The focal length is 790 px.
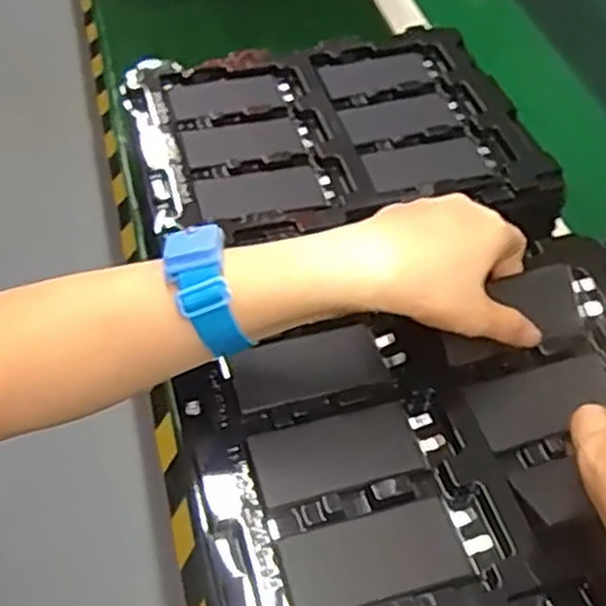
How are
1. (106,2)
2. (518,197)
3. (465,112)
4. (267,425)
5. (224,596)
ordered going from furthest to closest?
1. (106,2)
2. (465,112)
3. (518,197)
4. (267,425)
5. (224,596)

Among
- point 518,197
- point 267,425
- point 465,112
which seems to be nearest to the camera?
point 267,425

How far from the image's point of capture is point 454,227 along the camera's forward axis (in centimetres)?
39.1

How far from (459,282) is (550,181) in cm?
20.1

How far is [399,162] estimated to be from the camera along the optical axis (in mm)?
571

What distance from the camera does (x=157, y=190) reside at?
545mm

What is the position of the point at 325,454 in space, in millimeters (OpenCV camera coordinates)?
(11, 78, 398)

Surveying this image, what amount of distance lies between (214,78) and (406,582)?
1.407 feet

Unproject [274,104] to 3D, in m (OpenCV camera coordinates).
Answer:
(-0.021, -0.149, 0.610)

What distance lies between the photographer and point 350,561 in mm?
356

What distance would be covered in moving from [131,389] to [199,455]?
0.048 meters

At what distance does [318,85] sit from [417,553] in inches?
15.76

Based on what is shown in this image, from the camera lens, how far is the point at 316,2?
37.18 inches

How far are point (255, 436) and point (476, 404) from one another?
0.119 meters

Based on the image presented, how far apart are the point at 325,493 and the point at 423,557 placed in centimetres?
5.7

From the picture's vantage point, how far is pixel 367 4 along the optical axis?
95.7cm

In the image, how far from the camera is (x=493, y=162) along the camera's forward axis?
1.845ft

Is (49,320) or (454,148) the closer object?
(49,320)

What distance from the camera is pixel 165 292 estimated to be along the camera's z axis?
1.187ft

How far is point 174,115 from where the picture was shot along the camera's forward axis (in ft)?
1.971

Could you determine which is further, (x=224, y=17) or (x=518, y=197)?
(x=224, y=17)

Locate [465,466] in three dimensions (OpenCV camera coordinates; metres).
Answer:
(0.082, 0.083, 0.393)

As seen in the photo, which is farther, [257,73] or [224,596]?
[257,73]
